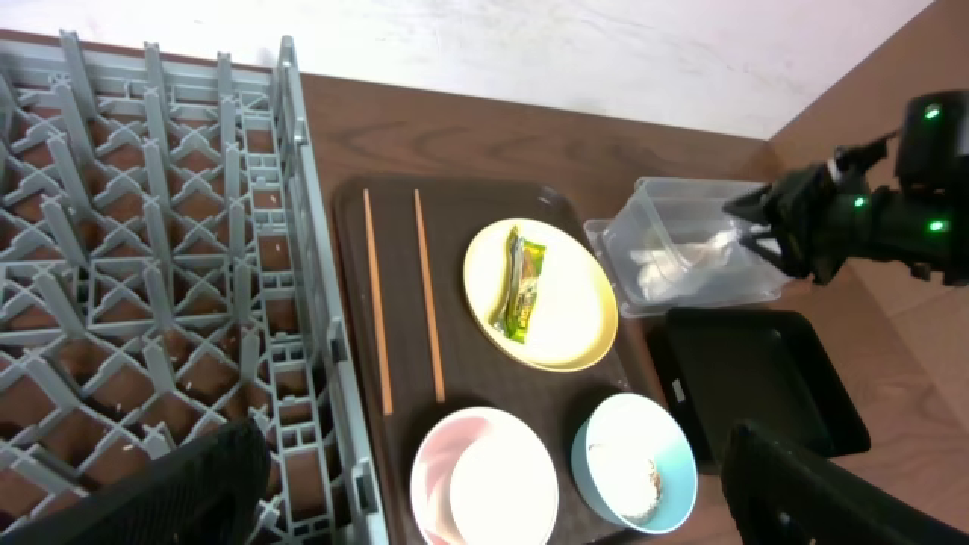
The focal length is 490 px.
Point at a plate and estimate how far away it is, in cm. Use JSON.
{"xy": [573, 324], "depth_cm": 54.2}
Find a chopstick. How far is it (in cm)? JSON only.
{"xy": [421, 236], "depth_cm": 51.8}
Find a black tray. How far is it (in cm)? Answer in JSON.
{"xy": [742, 362], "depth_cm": 62.4}
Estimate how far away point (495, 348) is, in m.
0.49
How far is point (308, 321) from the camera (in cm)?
39.3
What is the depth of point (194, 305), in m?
0.39
